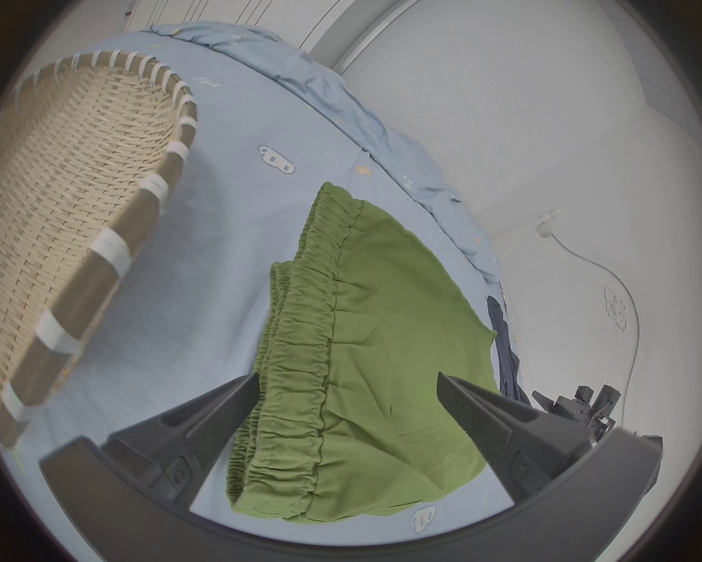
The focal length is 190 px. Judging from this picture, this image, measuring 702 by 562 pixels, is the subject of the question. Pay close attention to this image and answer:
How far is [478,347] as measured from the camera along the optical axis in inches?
12.33

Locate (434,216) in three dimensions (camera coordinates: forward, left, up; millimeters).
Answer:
(521, -242, 186)

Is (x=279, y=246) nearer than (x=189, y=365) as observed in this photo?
No

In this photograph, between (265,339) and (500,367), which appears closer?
(265,339)

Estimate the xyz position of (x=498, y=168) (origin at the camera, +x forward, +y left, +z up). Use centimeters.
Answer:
(116.7, -115.7, 88.5)

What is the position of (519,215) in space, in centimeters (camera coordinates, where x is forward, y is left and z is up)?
(110.9, -123.4, 47.9)

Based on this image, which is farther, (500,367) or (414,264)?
(500,367)

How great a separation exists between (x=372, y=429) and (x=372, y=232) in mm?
135

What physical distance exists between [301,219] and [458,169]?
1606mm

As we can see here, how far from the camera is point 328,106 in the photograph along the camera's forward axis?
14.40 inches

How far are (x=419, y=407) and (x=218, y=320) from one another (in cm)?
17.1

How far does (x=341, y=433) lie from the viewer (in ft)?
0.272

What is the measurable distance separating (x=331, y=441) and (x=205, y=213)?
16.9 centimetres

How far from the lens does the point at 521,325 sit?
79.0 centimetres

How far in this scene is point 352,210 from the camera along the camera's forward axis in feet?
0.441

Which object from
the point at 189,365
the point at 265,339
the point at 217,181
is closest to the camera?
the point at 189,365

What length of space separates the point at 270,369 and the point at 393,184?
45.9 centimetres

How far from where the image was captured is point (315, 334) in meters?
0.098

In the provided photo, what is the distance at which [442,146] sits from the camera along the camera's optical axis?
3.809ft

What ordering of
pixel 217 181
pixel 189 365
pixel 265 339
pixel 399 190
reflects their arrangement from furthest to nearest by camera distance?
pixel 399 190
pixel 217 181
pixel 265 339
pixel 189 365

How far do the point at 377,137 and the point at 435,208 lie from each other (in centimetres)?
24.9

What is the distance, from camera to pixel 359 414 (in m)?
0.091

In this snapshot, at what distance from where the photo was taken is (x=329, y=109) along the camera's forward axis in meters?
0.369
